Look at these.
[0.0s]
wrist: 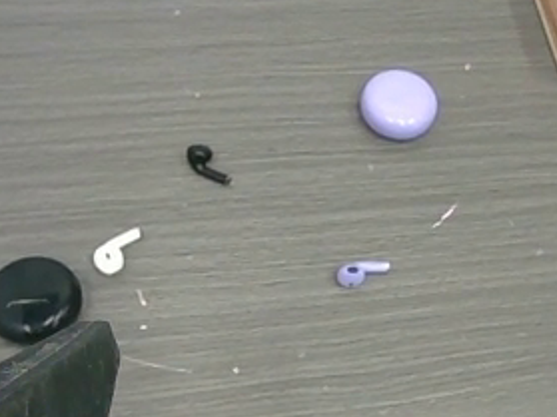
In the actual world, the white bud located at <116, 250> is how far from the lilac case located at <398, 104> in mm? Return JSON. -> {"estimate_mm": 192}
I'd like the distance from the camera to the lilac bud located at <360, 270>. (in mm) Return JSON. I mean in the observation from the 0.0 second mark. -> {"estimate_mm": 441}
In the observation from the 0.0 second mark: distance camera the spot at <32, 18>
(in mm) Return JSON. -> {"estimate_mm": 536}
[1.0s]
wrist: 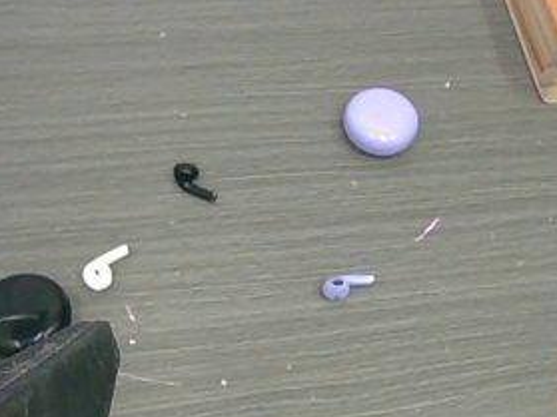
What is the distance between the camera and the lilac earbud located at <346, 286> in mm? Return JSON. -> {"estimate_mm": 449}
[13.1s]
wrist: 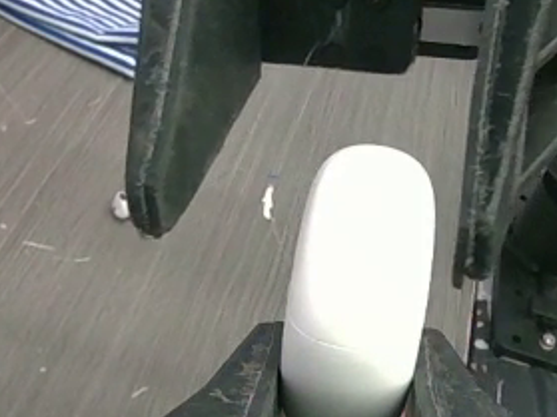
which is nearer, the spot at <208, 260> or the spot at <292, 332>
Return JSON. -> {"estimate": "spot at <292, 332>"}
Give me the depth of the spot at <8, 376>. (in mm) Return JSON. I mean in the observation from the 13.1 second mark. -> {"estimate_mm": 407}
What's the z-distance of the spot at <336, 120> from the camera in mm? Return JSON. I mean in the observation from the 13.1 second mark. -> {"estimate_mm": 618}
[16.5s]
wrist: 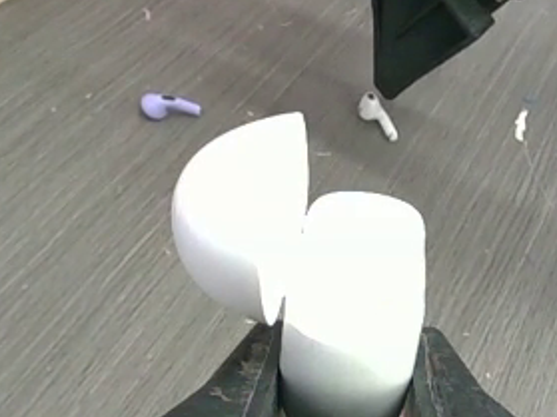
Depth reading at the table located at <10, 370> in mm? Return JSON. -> {"estimate_mm": 331}
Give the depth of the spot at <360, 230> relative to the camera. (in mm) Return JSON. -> {"estimate_mm": 122}
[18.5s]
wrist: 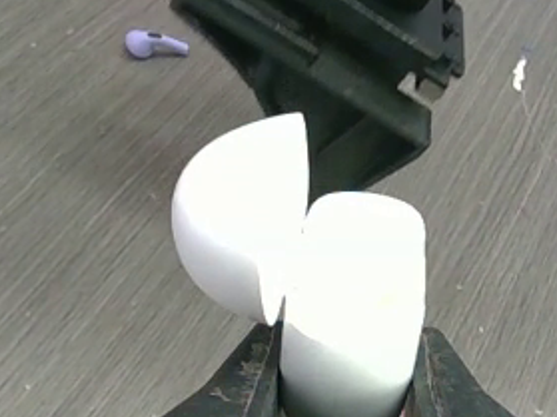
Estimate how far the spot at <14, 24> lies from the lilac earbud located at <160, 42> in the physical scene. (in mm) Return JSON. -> {"estimate_mm": 79}
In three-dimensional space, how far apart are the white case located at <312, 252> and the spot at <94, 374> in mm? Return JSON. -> {"estimate_mm": 216}
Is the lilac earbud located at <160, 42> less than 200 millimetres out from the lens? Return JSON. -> {"estimate": false}
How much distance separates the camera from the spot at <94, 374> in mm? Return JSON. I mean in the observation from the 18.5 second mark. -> {"estimate_mm": 309}
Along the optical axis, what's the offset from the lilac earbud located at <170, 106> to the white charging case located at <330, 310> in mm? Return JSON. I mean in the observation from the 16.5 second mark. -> {"estimate_mm": -335}
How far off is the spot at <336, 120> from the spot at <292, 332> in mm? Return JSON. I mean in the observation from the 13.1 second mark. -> {"estimate_mm": 519}
